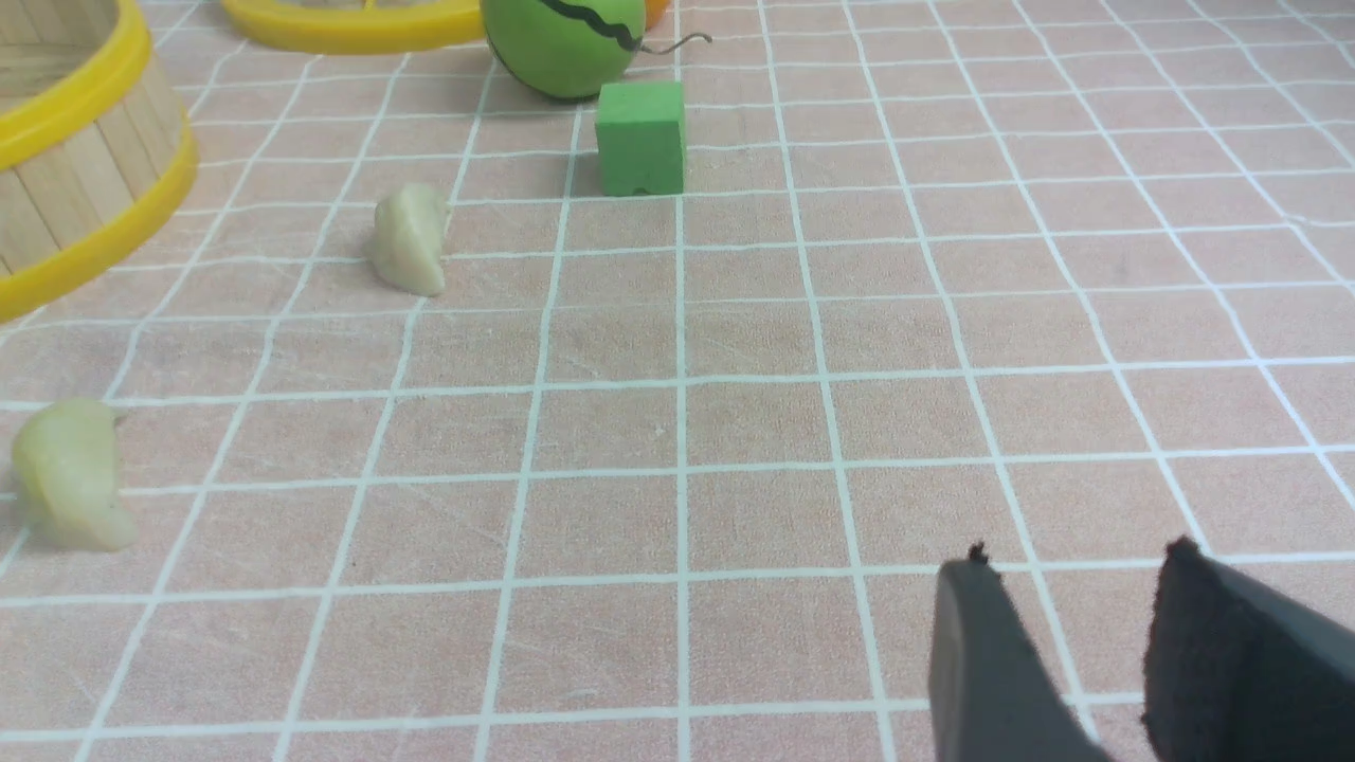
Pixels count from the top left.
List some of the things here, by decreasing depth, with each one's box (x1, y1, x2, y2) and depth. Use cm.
1. green cube: [596, 81, 685, 196]; 38.5 cm
2. yellow rimmed wooden basket: [0, 0, 198, 323]; 36.6 cm

